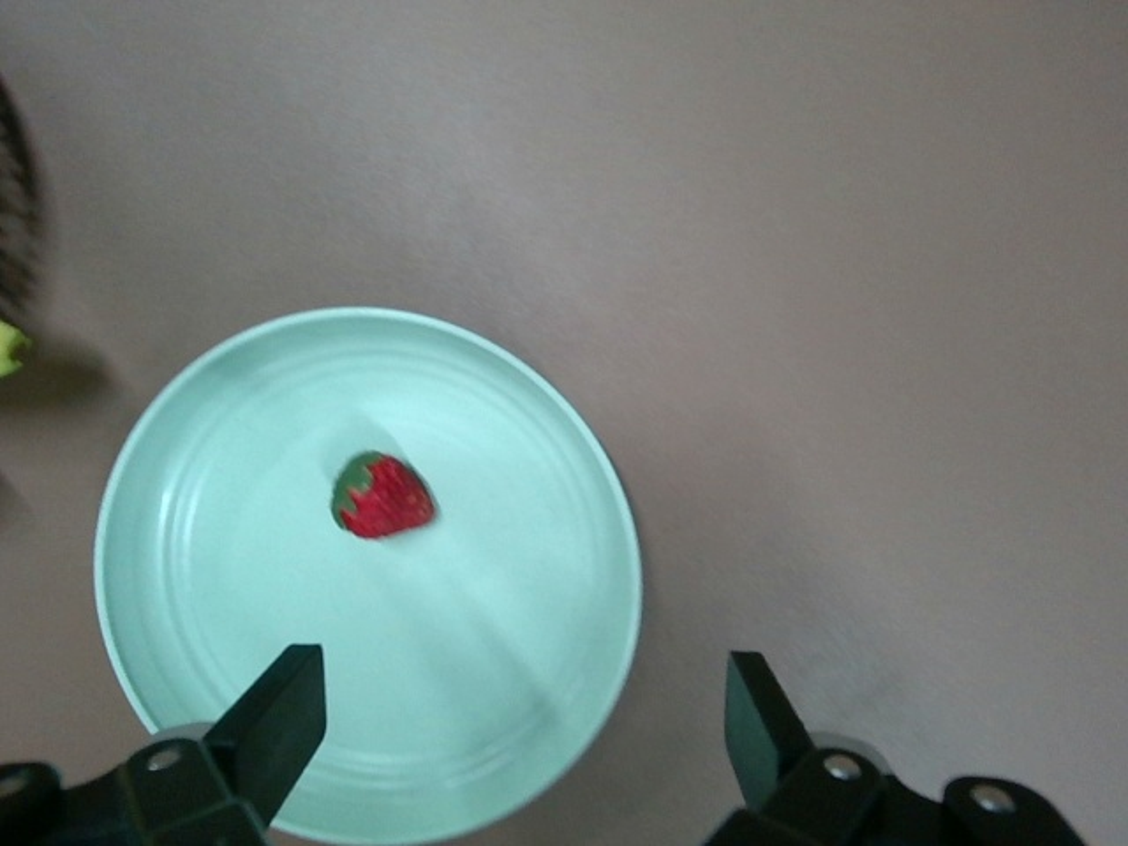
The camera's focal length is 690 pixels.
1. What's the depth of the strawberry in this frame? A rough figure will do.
~237 mm
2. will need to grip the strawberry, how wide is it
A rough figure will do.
~33 mm
